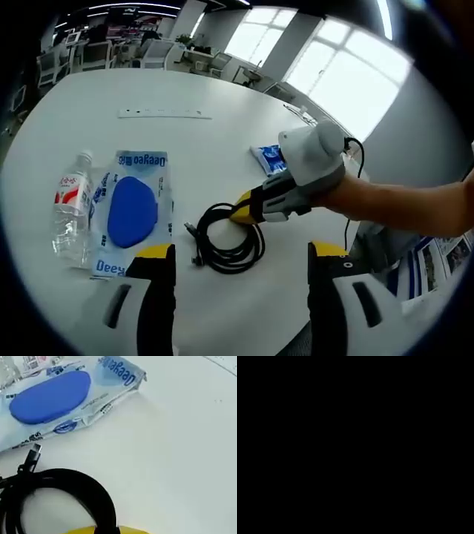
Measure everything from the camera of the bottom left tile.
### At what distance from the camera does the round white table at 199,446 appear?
It's 16.0 cm away.

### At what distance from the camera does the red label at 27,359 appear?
It's 19.7 cm away.

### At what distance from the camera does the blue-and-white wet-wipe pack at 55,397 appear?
It's 18.6 cm away.

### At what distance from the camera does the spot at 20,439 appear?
It's 15.6 cm away.

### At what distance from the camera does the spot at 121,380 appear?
It's 18.8 cm away.

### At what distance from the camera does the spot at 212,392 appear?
It's 20.7 cm away.

